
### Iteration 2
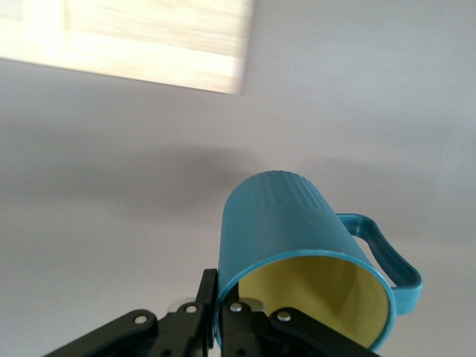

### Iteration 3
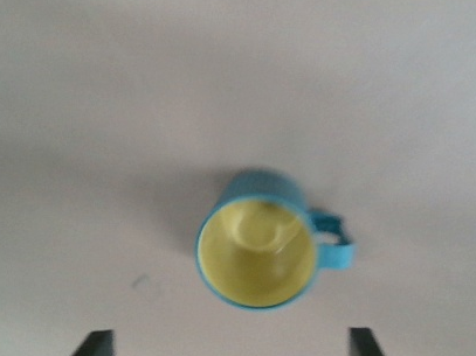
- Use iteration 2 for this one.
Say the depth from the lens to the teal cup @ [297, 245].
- approx. 4.9 in
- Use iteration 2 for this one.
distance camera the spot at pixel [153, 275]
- approx. 15.1 in
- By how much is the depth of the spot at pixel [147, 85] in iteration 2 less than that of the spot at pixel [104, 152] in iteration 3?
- 3.4 in
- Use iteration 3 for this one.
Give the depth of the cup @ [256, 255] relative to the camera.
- approx. 15.2 in
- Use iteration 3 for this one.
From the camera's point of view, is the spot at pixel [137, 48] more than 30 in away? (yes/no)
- no
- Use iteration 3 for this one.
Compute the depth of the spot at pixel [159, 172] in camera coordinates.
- approx. 15.4 in
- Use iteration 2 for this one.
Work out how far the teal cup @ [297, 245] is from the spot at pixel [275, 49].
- approx. 9.4 in
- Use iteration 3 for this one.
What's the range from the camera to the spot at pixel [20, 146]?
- approx. 15.7 in
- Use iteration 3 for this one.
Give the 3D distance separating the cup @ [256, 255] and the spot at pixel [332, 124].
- approx. 5.0 in
